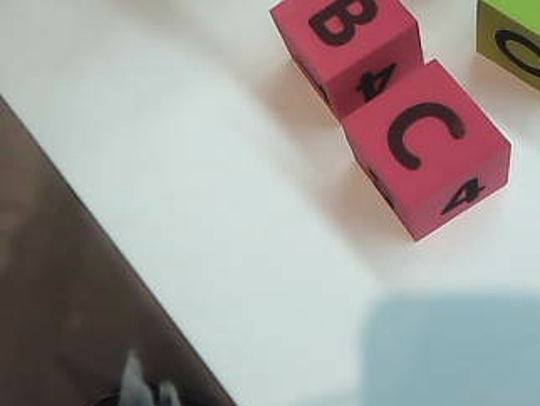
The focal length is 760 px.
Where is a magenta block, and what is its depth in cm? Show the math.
Pixel: (428, 148)
Endpoints: (389, 91), (472, 205)
Size in pixels = sqrt((472 - 389)^2 + (205 - 91)^2) = 141 px
Real size ≈ 6.5 cm
Distance = focal length * real size / size in pixels = 760 * 6.5 / 141 = 35.0 cm
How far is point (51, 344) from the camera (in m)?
1.22
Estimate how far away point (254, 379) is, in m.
0.35
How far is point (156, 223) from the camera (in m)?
0.40
